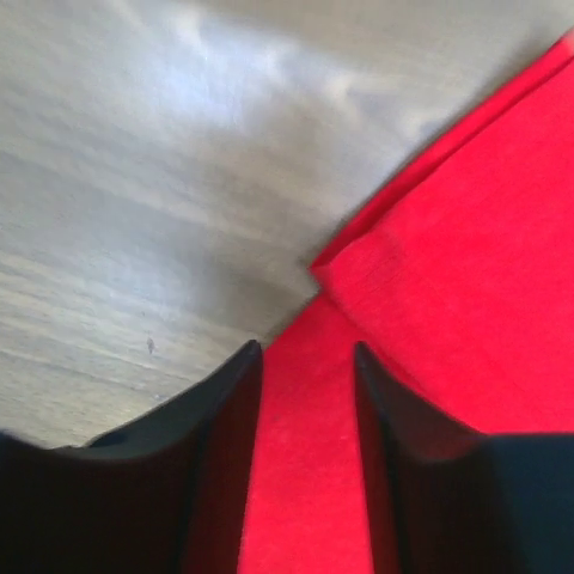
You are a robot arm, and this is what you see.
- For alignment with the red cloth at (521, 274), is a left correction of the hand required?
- no
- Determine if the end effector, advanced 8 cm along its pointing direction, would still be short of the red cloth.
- no
